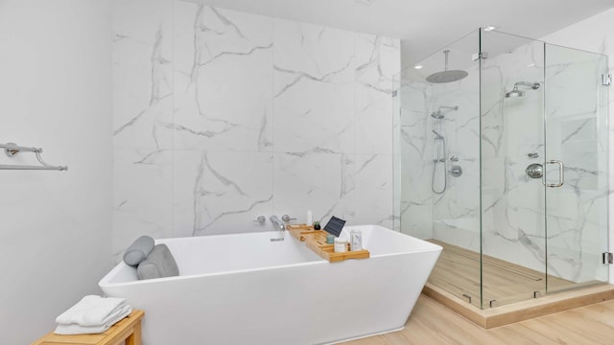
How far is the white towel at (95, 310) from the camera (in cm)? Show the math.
Endpoints: (55, 322), (127, 303)
True size: about 33.3 cm
Size in pixels = sqrt((127 - 55)^2 + (322 - 303)^2) = 74 px
Focal length: about 290 px
Distance = focal length * true size / size in pixels = 290 * 33.3 / 74 = 130.5 cm
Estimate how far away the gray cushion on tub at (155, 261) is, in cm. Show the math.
Endpoints: (136, 268), (179, 269)
True size: about 26.1 cm
Size in pixels = sqrt((179 - 136)^2 + (269 - 268)^2) = 43 px
Distance = focal length * true size / size in pixels = 290 * 26.1 / 43 = 176.0 cm
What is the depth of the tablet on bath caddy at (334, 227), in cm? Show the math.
Endpoints: (338, 217), (330, 234)
True size: about 16.0 cm
Size in pixels = sqrt((338 - 330)^2 + (234 - 217)^2) = 19 px
Distance = focal length * true size / size in pixels = 290 * 16.0 / 19 = 244.2 cm
